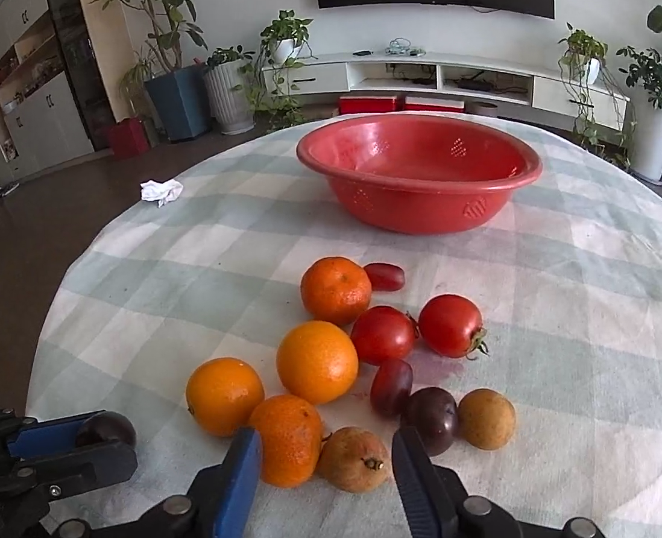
Q1. closer one? the spot at 243,69 / the spot at 425,258
1) the spot at 425,258
2) the spot at 243,69
A1. 1

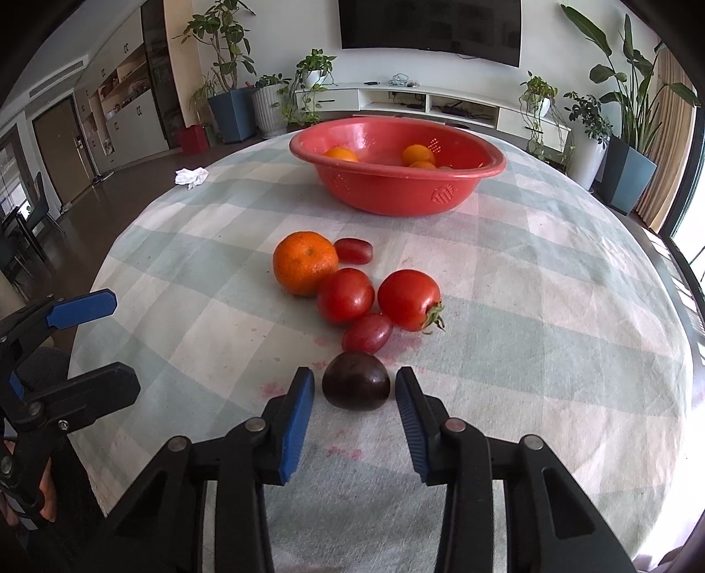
Q2. closer one? the spot at 208,133 / the spot at 343,450
1) the spot at 343,450
2) the spot at 208,133
A2. 1

